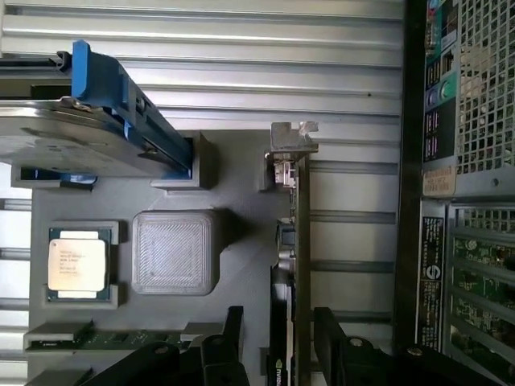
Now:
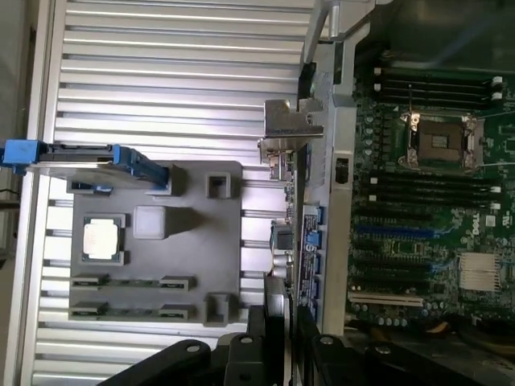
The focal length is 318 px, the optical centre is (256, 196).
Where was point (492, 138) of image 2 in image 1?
out of view
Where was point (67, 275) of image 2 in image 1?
[25, 323]
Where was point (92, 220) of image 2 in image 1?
[63, 233]
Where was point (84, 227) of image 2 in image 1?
[50, 244]
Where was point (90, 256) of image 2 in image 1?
[60, 295]
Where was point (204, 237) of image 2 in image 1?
[252, 257]
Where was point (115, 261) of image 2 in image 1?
[103, 302]
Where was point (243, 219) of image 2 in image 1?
[311, 225]
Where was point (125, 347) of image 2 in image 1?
out of view
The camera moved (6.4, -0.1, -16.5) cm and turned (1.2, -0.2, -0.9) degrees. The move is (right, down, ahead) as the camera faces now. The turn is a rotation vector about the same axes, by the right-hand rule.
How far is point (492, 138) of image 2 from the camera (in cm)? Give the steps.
Match in image 1: out of view, so can't triangulate
Depth ≈ 39.5 cm
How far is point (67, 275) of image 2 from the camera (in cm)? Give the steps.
Match in image 1: (25, 323)
Lens distortion: small
Without the rotation = (25, 323) rotated by (-1.2, 0.2, 0.9) degrees = (23, 327)
Disparity in y = 327 - 275 = 52 px
Pixels from centre = 327 - 196 = 131 px
Depth = (focal length * move down - pixels from centre * move ahead) / disparity = (318 * (-0.1) - 131 * (-16.5)) / 52 = (-31.8 - (-2161.5)) / 52 = 2129.7 / 52 = 41.0 cm
